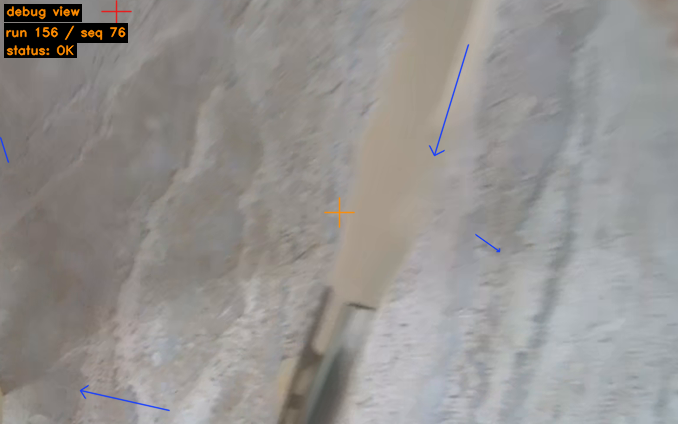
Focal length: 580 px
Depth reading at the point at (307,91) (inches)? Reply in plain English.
6.8 inches or so.

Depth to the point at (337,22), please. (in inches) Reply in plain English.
7.0 inches, roughly.

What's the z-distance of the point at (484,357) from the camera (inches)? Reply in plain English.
Somewhere near 7.3 inches.

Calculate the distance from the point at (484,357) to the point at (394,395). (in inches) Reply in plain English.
They're about 1.2 inches apart.

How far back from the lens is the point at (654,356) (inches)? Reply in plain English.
Approximately 8.1 inches.

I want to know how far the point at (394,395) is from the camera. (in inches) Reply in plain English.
Somewhere near 6.9 inches.

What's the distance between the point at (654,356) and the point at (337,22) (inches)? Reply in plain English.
~5.5 inches

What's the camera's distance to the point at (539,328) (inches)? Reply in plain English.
Depth: 7.6 inches.

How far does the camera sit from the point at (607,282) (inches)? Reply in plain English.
It's about 7.9 inches away.

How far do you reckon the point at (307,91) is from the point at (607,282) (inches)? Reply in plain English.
Estimated: 4.3 inches.

